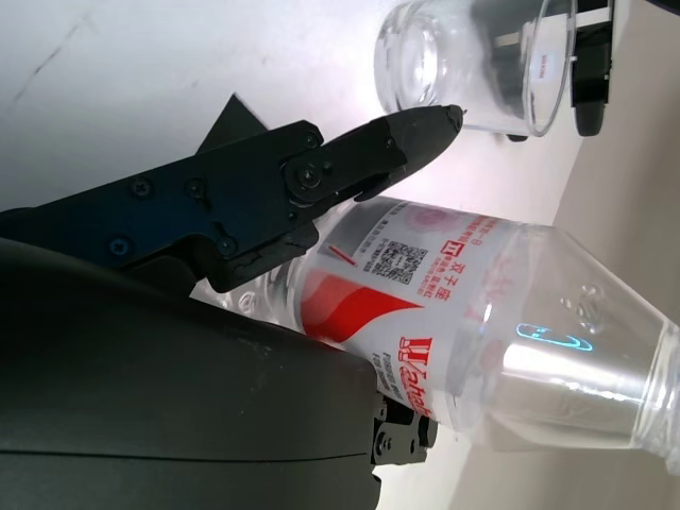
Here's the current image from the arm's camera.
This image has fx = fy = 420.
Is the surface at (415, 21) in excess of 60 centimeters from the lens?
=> no
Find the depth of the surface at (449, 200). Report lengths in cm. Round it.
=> 36 centimeters
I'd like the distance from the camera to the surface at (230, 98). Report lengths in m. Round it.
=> 0.17 meters
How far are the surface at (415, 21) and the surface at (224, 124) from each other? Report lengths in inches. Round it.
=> 5 inches
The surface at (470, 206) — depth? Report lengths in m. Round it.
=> 0.40 meters
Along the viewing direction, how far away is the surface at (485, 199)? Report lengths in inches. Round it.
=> 17 inches
